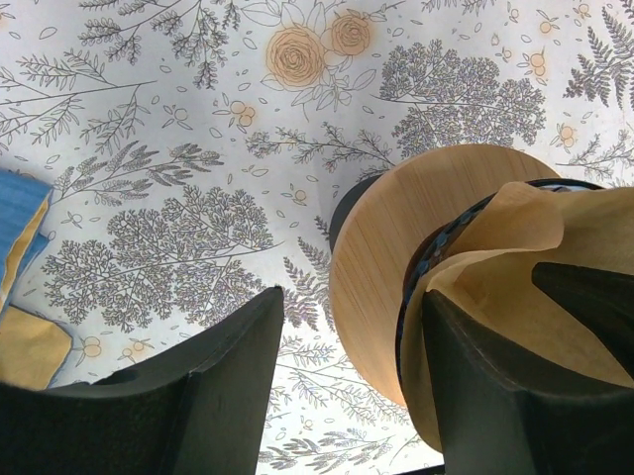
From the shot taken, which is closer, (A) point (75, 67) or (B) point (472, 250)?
(B) point (472, 250)

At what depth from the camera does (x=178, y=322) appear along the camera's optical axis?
314 millimetres

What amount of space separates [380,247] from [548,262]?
2.41 inches

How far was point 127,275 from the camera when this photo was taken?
1.003 feet

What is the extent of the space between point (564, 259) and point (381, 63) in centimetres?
20.9

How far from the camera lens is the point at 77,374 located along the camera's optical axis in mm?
315

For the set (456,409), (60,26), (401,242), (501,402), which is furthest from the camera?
(60,26)

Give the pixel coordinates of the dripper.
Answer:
(424, 264)

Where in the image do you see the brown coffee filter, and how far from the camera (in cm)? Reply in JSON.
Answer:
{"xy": [622, 238], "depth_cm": 11.7}

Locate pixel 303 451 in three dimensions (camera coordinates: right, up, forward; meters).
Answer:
(-0.010, -0.171, 0.340)

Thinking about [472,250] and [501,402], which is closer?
[501,402]

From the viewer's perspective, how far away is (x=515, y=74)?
0.303 meters

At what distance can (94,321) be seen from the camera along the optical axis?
309mm

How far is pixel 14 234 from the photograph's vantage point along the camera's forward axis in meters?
0.277

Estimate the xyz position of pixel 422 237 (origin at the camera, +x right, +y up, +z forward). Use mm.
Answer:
(43, 0, 168)

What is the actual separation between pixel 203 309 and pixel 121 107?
145 millimetres

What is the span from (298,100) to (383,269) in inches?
6.66

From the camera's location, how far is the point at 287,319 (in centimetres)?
32.0

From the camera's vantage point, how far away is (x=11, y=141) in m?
0.286
